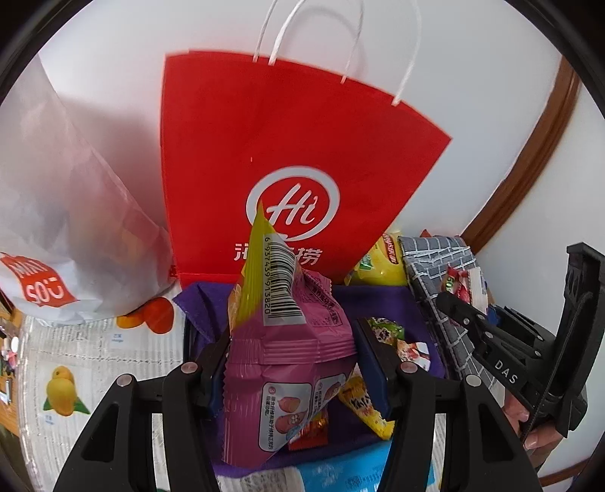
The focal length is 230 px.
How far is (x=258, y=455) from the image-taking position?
0.064 metres

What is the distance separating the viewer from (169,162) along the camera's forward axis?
0.452 feet

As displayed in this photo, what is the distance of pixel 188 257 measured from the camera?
0.227 m

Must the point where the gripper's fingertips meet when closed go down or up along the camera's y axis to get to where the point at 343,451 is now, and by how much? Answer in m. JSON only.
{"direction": "down", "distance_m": 0.153}

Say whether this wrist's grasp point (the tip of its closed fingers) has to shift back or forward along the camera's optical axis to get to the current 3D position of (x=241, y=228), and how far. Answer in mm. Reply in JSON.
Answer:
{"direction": "forward", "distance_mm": 81}

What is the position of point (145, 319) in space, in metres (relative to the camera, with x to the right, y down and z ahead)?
(-0.191, 0.070, 0.239)

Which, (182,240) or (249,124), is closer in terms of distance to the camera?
(249,124)

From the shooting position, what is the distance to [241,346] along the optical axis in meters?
0.077

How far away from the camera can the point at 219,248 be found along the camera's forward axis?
0.227m

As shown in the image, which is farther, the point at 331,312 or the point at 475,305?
the point at 475,305

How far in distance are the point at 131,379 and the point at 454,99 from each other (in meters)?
0.453

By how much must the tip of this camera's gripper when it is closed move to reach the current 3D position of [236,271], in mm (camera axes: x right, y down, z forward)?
(-71, -25, 132)

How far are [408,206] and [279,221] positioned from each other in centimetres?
31.5

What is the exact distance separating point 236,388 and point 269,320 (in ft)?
0.093

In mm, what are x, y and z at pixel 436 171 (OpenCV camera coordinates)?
(256, -169, 351)

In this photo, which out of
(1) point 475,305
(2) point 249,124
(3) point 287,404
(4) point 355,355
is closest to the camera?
(3) point 287,404

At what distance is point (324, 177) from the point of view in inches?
7.19

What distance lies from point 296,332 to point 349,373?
3.8 centimetres

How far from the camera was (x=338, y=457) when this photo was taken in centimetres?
16.2

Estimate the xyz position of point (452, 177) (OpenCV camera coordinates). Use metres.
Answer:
(0.311, -0.172, 0.370)

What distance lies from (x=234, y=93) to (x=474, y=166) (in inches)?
19.07

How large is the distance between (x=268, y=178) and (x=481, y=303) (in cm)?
22.3

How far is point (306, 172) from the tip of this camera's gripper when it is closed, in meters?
0.116

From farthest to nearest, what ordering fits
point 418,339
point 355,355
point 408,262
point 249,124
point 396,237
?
point 396,237
point 408,262
point 418,339
point 249,124
point 355,355

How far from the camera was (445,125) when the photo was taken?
0.270m

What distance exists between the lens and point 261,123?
0.439ft

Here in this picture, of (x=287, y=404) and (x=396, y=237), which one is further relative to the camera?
(x=396, y=237)
